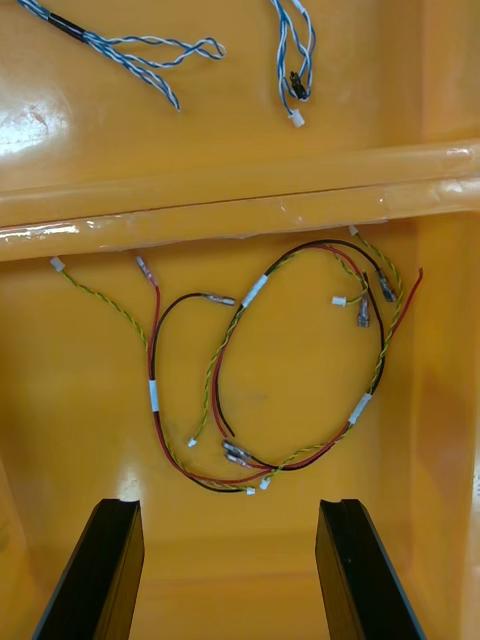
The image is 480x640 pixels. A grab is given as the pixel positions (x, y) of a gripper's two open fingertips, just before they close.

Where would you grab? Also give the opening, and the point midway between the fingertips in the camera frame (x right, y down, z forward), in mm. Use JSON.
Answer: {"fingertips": [[293, 55], [297, 117]], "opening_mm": 32, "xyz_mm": [36, -130, 219]}

